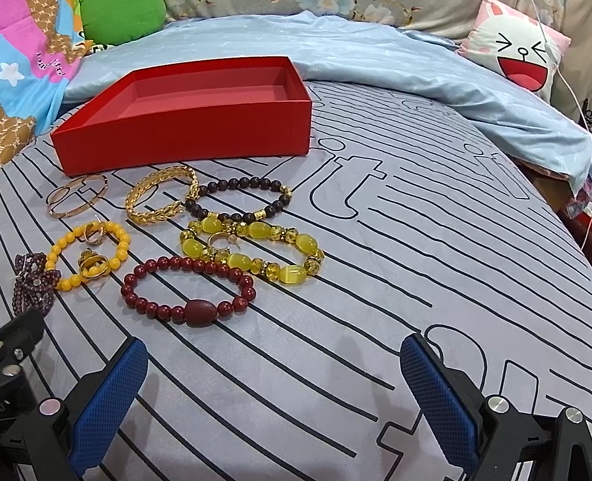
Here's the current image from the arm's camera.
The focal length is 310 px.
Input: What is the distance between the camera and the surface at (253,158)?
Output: It's roughly 0.265 m from the lens.
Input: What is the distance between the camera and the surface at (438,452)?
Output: It's roughly 0.103 m from the lens.
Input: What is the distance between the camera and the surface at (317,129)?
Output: It's roughly 0.318 m from the lens.
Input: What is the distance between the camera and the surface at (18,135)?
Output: It's roughly 0.324 m from the lens.
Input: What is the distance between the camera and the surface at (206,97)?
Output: It's roughly 0.395 m from the lens.
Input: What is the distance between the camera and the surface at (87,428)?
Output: It's roughly 0.056 m from the lens.
